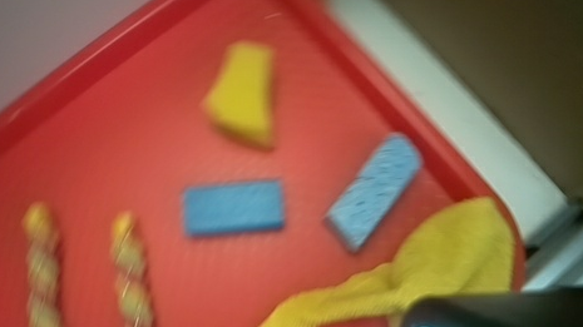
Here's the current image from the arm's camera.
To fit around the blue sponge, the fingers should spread 30 mm.
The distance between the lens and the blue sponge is 264 mm.
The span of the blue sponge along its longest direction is 77 mm.
